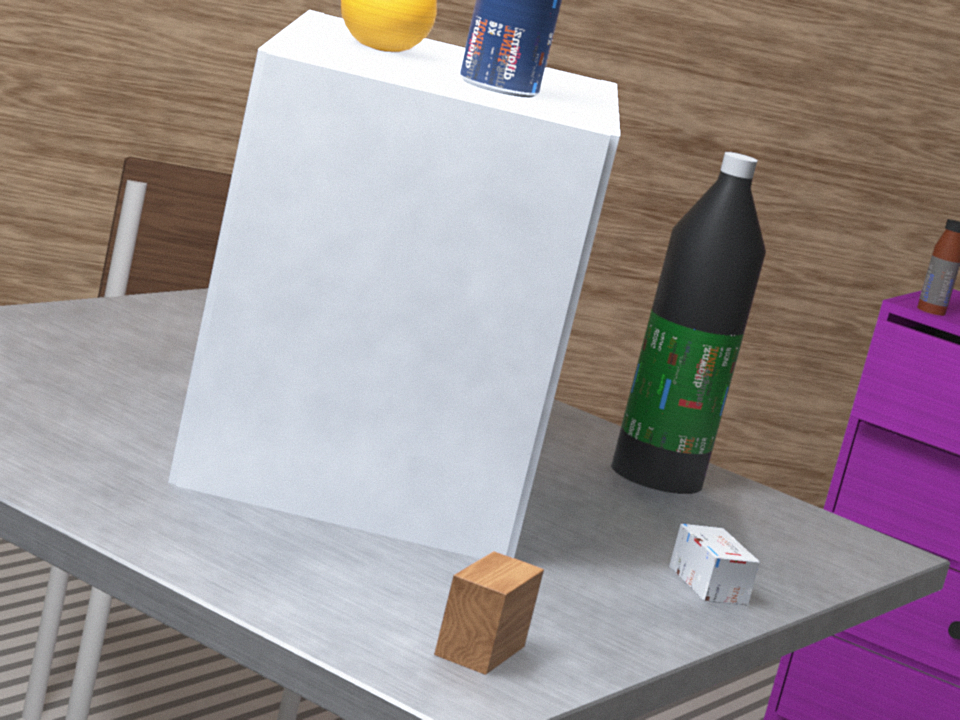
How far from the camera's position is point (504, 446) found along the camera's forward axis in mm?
1784

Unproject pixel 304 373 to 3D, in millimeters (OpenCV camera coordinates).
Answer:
(-137, 11, 1777)

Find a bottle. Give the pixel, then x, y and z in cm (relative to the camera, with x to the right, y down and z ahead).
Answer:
[693, 336], at (19.3, -2.1, 206.2)

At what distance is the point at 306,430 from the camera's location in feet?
5.868

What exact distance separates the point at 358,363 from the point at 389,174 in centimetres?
15.1

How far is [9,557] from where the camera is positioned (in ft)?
12.895

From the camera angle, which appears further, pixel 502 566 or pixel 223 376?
pixel 223 376

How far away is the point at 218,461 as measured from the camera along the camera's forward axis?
1798 mm

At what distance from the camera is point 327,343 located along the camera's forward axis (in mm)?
1771

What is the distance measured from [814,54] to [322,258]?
2842 millimetres

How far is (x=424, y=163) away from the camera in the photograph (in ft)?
5.685

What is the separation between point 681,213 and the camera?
4.472m

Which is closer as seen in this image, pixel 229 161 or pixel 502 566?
pixel 502 566

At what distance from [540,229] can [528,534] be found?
28.7 cm

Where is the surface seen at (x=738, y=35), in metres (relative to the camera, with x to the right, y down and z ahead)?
(0.497, -0.624, 4.390)

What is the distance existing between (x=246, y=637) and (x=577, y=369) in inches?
117.20

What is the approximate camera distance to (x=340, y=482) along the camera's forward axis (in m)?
1.798

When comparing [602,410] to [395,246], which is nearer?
[395,246]
